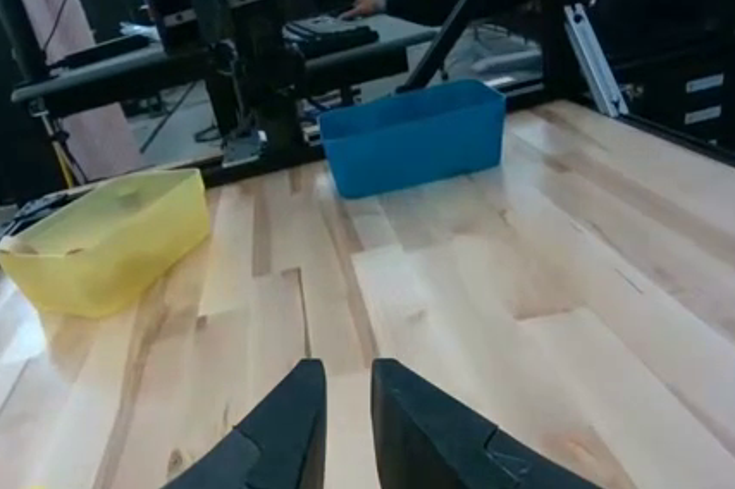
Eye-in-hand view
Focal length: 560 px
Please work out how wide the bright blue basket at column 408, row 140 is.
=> 0.176 metres
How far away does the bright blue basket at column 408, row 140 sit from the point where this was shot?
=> 0.552 metres
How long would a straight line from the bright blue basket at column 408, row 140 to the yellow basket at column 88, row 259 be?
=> 0.322 metres
